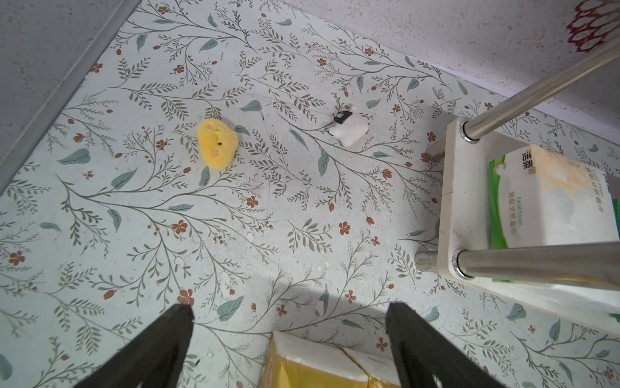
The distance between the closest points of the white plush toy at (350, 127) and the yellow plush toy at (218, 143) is 12.6cm.
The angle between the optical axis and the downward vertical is 19 deg.
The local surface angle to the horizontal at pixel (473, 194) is 3 deg.
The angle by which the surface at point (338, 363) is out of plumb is 0 deg.
